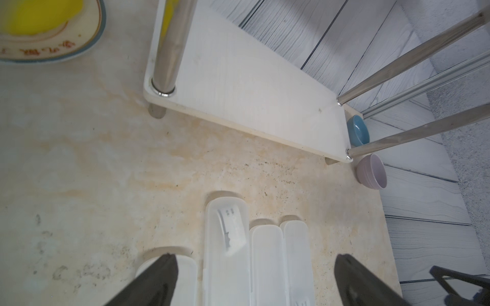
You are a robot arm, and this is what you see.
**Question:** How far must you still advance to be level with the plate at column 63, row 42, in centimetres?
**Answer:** 19.1

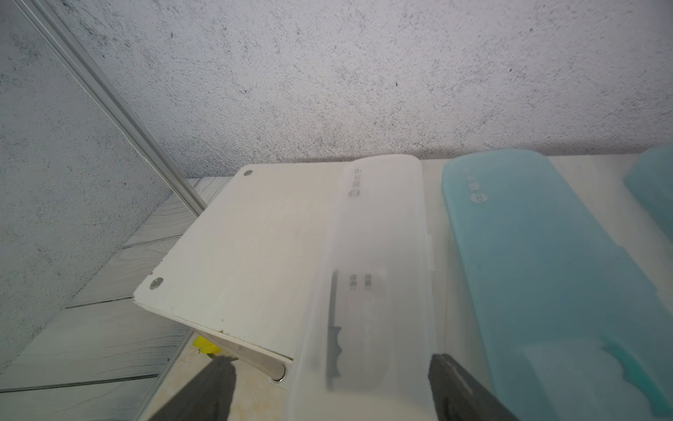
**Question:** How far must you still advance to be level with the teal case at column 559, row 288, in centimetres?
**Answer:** 3.5

